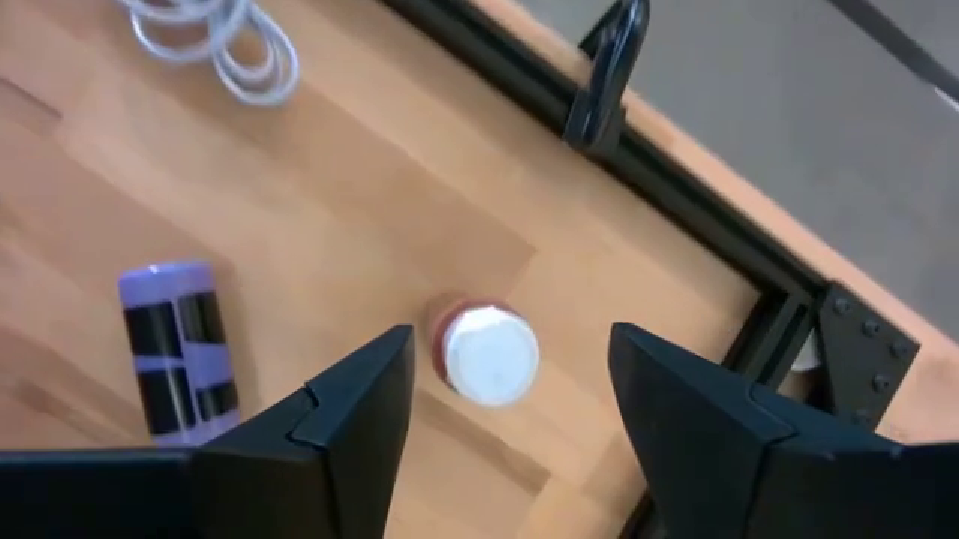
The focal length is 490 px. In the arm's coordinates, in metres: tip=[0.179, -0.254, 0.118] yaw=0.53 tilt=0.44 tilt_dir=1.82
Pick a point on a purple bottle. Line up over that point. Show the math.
Purple bottle: at (176, 343)
Going straight down, the gripper lands at: (500, 337)
Gap right in the picture ≈ -0.114 m
Gap up in the picture ≈ -0.007 m
Picture right, in the arm's axes = (cos(yaw), sin(yaw)) = (cos(0.53), sin(0.53)) = (0.863, 0.506)
Picture up, in the arm's axes = (-sin(yaw), cos(yaw)) = (-0.506, 0.863)
Move = gap right × picture right + gap up × picture up = -0.114 × (0.863, 0.506) + (-0.007) × (-0.506, 0.863) = (-0.095, -0.064) m
Target = tip + move = (0.179, -0.254) + (-0.095, -0.064) = (0.084, -0.318) m
Length of the move = √((-0.095)² + (-0.064)²) = 0.115 m
Lined up before the move (within 0.02 m)? 0.115 ≥ 0.02, so no
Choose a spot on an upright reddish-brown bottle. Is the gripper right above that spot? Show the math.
Upright reddish-brown bottle: at (483, 355)
Going straight down, the gripper lands at: (500, 337)
Gap right in the picture ≈ -0.004 m
Gap up in the picture ≈ -0.006 m
Picture right, in the arm's axes = (cos(yaw), sin(yaw)) = (cos(0.53), sin(0.53)) = (0.863, 0.506)
Picture up, in the arm's axes = (-sin(yaw), cos(yaw)) = (-0.506, 0.863)
Move = gap right × picture right + gap up × picture up = -0.004 × (0.863, 0.506) + (-0.006) × (-0.506, 0.863) = (0.000, -0.007) m
Target = tip + move = (0.179, -0.254) + (0.000, -0.007) = (0.179, -0.261) m
Length of the move = √(0.000² + (-0.007)²) = 0.007 m
Lined up (within 0.02 m)? 0.007 < 0.02, so yes
